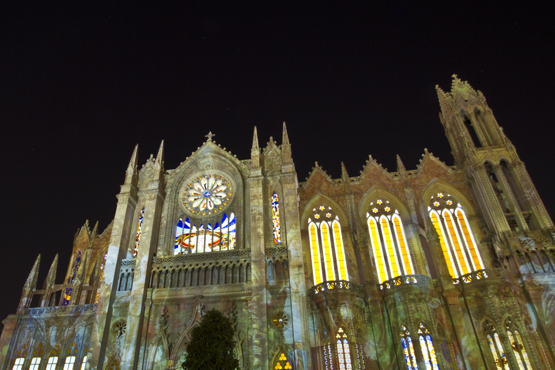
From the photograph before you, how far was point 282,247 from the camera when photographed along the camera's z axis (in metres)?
29.8

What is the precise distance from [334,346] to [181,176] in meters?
22.2

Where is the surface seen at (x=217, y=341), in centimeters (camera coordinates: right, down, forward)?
(-246, 639, 1475)

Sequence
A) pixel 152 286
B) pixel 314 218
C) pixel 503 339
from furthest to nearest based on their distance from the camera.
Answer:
1. pixel 314 218
2. pixel 152 286
3. pixel 503 339

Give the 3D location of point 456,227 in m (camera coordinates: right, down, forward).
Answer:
(14.71, 3.63, 32.66)

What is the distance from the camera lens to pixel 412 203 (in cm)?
3408

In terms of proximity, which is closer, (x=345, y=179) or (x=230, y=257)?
(x=230, y=257)

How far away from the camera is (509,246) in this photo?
1118 inches

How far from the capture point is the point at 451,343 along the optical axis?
1007 inches

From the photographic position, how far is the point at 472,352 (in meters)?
25.0

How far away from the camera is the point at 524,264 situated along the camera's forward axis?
2759cm

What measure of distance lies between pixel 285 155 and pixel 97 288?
2244 centimetres

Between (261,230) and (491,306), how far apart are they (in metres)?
16.9

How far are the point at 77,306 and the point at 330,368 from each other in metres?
21.7

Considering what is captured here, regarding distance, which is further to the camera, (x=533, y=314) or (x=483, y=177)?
(x=483, y=177)

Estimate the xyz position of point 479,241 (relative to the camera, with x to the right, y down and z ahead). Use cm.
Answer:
(1579, 459, 3109)

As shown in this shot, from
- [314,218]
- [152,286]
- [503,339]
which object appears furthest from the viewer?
[314,218]

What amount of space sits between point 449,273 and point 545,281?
5.64m

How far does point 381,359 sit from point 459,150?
21233 mm

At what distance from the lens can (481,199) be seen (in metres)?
32.1

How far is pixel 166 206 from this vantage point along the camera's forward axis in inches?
1423

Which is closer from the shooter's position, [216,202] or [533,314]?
[533,314]

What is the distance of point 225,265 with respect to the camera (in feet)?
98.1
